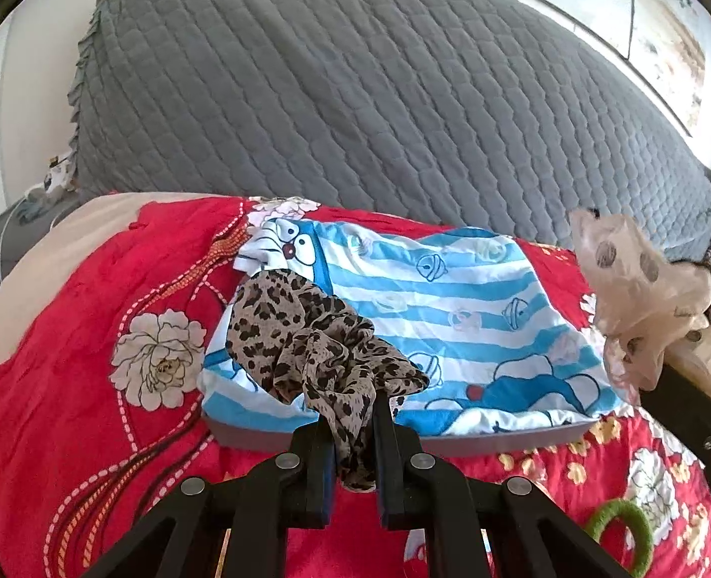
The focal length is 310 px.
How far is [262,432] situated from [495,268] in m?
0.295

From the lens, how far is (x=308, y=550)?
128 mm

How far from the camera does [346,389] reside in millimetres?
104

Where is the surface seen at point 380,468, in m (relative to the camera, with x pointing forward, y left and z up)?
(0.075, -0.007, -0.049)

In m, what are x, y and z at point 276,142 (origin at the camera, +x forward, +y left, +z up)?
(0.487, 0.137, 0.256)

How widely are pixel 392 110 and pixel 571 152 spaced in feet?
1.321

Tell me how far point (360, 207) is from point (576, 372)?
1.460 feet

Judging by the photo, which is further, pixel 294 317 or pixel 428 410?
pixel 428 410

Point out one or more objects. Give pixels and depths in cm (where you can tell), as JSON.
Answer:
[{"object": "blue-striped cartoon cloth", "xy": [464, 297], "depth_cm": 33.3}, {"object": "bunched leopard-print scarf", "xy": [313, 343], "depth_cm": 12.2}, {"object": "flat grey cushion", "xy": [488, 440], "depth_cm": 17.3}, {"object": "spotted scarf", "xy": [639, 287]}, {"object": "grey quilted headboard cover", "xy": [364, 100], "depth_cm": 46.3}, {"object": "green ring", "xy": [625, 538]}]

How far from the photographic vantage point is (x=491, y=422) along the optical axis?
174mm

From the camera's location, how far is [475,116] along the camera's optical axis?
48.1cm

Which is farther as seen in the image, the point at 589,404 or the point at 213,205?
the point at 213,205

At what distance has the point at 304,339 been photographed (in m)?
0.129

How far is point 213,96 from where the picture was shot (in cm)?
42.9

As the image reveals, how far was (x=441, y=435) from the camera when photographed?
166 millimetres

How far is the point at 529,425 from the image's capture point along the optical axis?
0.175 meters

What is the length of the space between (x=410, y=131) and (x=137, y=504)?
0.599 meters

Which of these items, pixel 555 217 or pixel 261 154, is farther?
pixel 555 217
